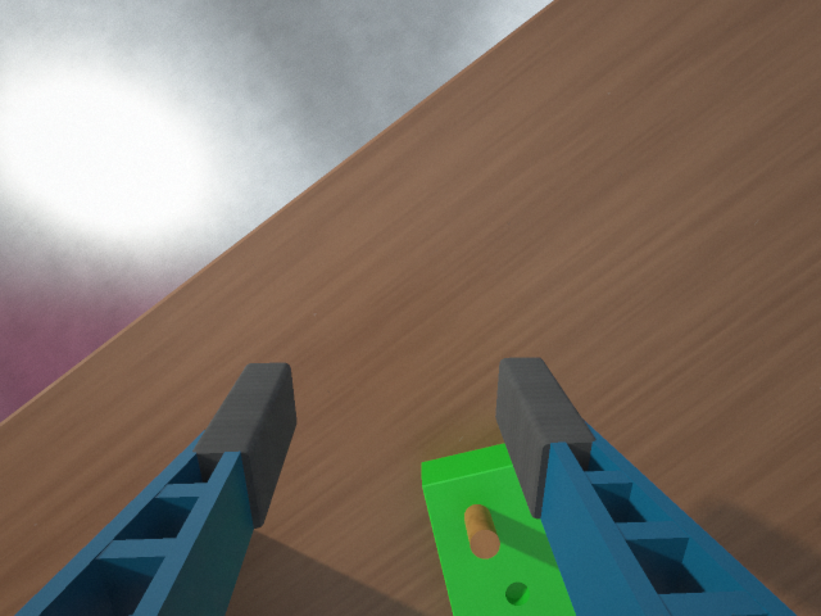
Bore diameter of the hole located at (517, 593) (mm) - 9 mm
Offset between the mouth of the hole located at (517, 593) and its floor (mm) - 4 mm
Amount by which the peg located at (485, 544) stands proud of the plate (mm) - 18 mm
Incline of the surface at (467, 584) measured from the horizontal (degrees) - 0°
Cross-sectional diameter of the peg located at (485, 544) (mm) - 10 mm
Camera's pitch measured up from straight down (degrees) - 2°
